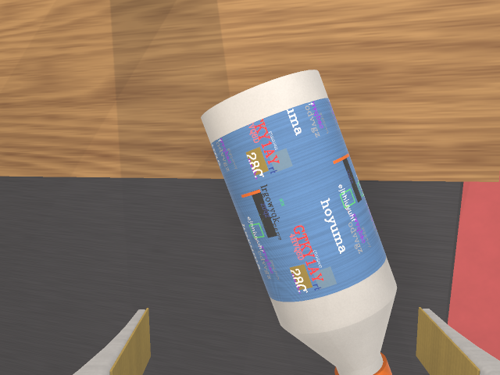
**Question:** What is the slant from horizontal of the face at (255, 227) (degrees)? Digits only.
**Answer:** 36

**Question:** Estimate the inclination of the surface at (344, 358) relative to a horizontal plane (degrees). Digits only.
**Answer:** 32

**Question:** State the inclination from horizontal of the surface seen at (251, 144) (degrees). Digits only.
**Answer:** 9

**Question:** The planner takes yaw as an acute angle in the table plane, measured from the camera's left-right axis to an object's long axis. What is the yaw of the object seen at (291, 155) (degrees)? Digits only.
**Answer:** 68

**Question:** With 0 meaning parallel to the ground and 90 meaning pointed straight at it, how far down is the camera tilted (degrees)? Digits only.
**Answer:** 73

